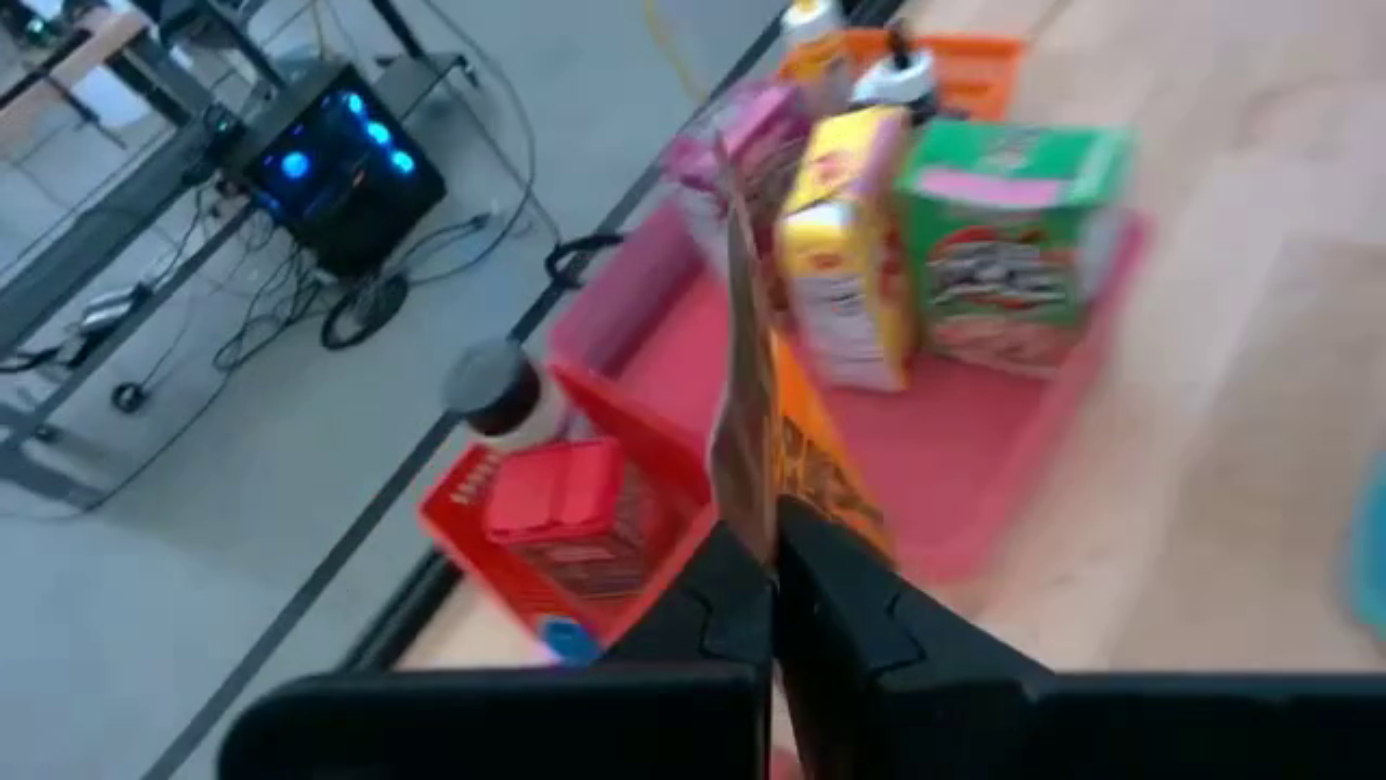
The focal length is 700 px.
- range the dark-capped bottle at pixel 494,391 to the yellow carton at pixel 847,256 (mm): 164
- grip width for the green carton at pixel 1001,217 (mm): 79
